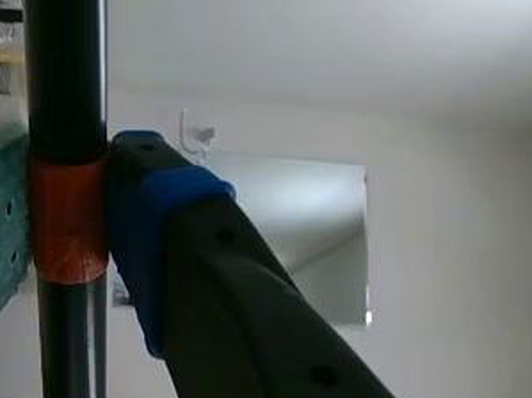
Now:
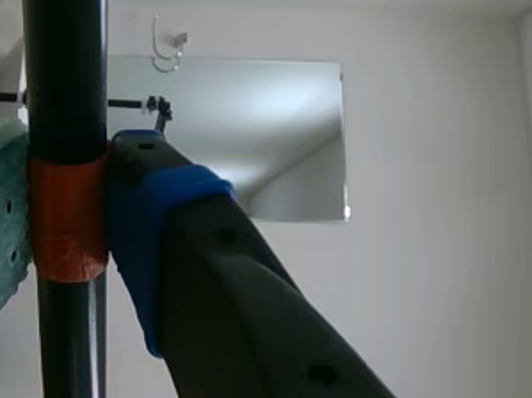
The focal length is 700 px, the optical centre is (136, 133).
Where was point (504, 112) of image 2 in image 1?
[530, 224]
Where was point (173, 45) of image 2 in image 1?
[200, 139]
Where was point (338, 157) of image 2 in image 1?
[360, 256]
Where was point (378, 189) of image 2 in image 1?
[400, 295]
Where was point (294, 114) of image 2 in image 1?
[317, 214]
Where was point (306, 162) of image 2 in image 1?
[328, 263]
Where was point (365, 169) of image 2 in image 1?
[387, 274]
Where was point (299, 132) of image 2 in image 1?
[322, 232]
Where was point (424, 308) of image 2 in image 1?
out of view
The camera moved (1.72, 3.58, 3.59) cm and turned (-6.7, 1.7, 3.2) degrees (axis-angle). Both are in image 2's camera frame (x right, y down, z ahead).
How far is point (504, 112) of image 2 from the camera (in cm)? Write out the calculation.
In image 1: (530, 224)
Lens distortion: too large to triangulate
Estimated depth ≈ 279.0 cm
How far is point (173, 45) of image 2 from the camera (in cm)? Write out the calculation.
In image 1: (200, 139)
Lens distortion: small
With the camera's turn undone = (200, 139) rotated by (6.7, -1.7, -3.2) degrees = (177, 54)
Disparity in y = 54 - 45 = 9 px, too small to triangulate
Estimated depth ≈ 293.2 cm
